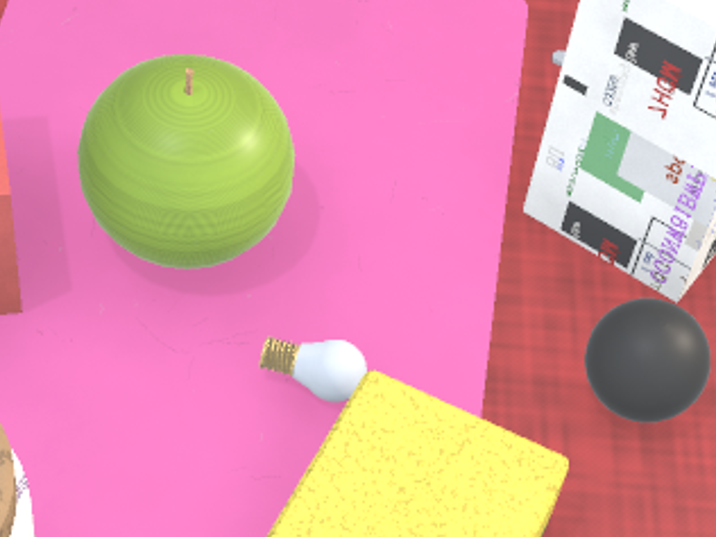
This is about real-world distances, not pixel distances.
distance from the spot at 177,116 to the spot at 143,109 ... 1.2 centimetres
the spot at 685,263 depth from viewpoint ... 62.4 centimetres
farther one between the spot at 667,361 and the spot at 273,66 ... The spot at 273,66
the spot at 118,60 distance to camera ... 68.7 centimetres
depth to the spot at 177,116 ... 57.9 centimetres
